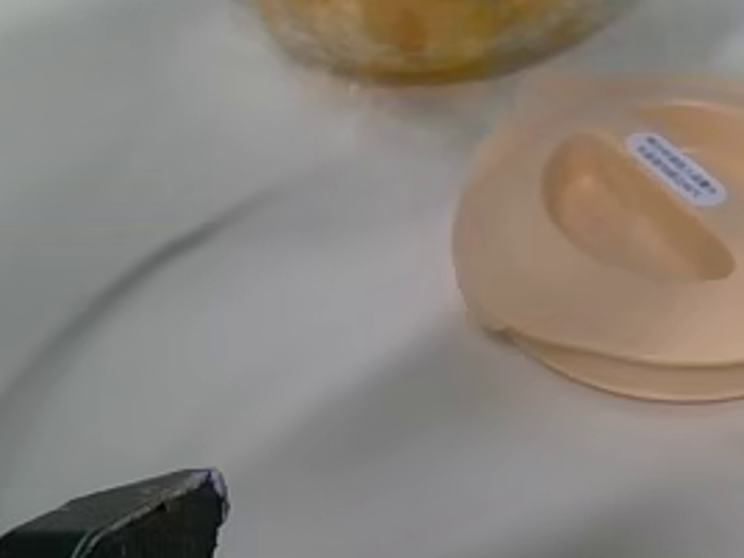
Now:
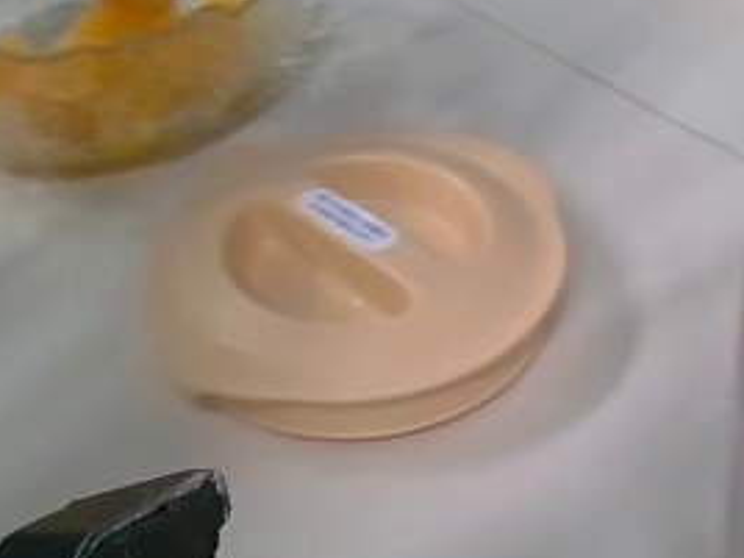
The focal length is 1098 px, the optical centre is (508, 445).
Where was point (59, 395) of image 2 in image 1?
[364, 306]
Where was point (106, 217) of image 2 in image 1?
[423, 131]
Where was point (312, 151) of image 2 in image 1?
[641, 90]
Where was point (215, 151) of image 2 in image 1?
[535, 75]
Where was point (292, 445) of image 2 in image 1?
[588, 395]
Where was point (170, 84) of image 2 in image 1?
[505, 2]
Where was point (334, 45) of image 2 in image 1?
out of view
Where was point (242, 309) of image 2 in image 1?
[558, 249]
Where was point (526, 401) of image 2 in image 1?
out of view
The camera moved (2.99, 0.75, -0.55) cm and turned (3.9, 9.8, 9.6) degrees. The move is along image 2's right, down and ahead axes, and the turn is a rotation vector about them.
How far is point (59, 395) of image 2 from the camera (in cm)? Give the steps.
Match in image 1: (364, 306)
Lens distortion: small
With the camera's turn undone = (364, 306) rotated by (-3.9, -9.8, -9.6) degrees = (153, 420)
Parallax in x = 153 − 59 = 94 px
Pixels from centre = 153 − 508 = -355 px
Depth = (focal length × move right − pixels from centre × move ahead) ÷ parallax = (1098 × 2.99 − (-355) × (-0.55)) ÷ 94 = (3283.02 − 195.25) ÷ 94 = 3087.77 ÷ 94 = 32.8 cm
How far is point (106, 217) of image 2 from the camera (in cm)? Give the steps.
Match in image 1: (423, 131)
Lens distortion: small
With the camera's turn undone = (423, 131) rotated by (-3.9, -9.8, -9.6) degrees = (187, 236)
Parallax in x = 187 − 106 = 81 px
Pixels from centre = 187 − 508 = -321 px
Depth = (focal length × move right − pixels from centre × move ahead) ÷ parallax = (1098 × 2.99 − (-321) × (-0.55)) ÷ 81 = (3283.02 − 176.55) ÷ 81 = 3106.47 ÷ 81 = 38.4 cm
